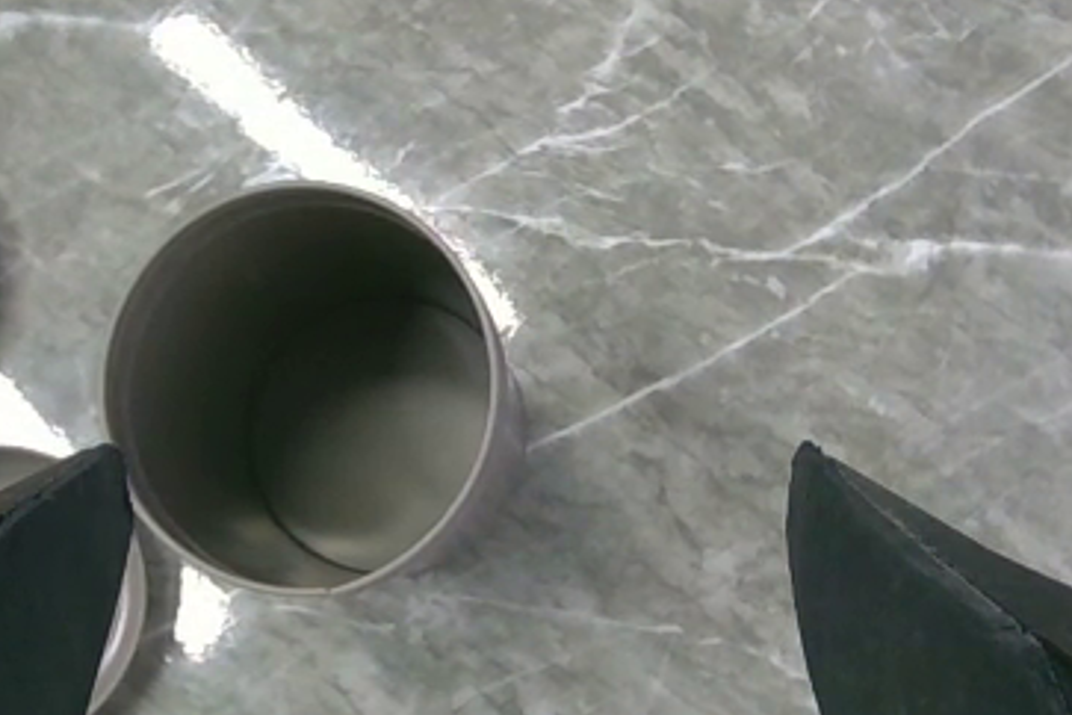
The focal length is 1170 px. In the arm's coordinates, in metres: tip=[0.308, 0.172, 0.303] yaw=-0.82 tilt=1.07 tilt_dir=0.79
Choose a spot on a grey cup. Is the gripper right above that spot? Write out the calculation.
Grey cup: pixel (308, 385)
Spot straight below the gripper: (541, 530)
Gap right in the picture: about -0.089 m
Gap up in the picture: about 0.054 m
Picture right, in the arm's axes = (cos(yaw), sin(yaw)) = (cos(-0.82), sin(-0.82)) = (0.682, -0.731)
Picture up, in the arm's axes = (-sin(yaw), cos(yaw)) = (0.731, 0.682)
Move = gap right * picture right + gap up * picture up = -0.089 * (0.682, -0.731) + 0.054 * (0.731, 0.682) = (-0.021, 0.102) m
Goal = tip + move = (0.308, 0.172) + (-0.021, 0.102) = (0.287, 0.274) m
Distance to move = sqrt((-0.021)^2 + 0.102^2) = 0.104 m
Lined up (within 0.02 m)? 0.104 >= 0.02, so no
